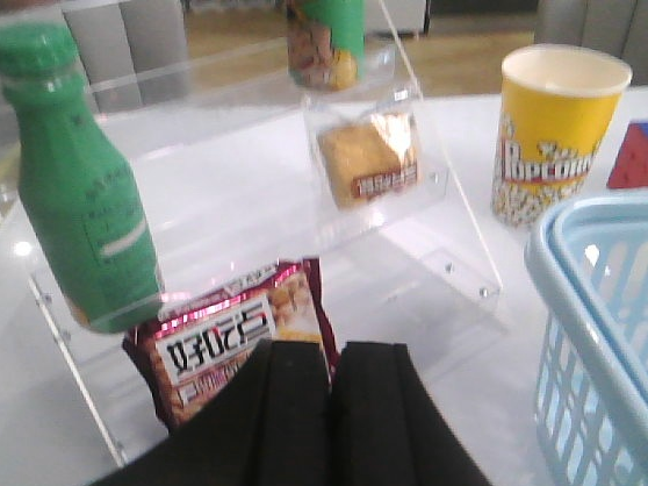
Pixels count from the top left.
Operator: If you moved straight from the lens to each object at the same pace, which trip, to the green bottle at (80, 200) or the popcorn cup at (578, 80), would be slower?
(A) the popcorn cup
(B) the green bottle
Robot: A
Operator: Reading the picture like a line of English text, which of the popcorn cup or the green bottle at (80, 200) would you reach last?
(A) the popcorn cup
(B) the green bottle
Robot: A
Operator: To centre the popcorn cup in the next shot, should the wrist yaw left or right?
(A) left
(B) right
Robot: B
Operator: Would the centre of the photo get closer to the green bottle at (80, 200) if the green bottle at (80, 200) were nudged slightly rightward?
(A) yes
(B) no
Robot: A
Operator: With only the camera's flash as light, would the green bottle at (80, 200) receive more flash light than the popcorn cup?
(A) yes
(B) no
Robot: A
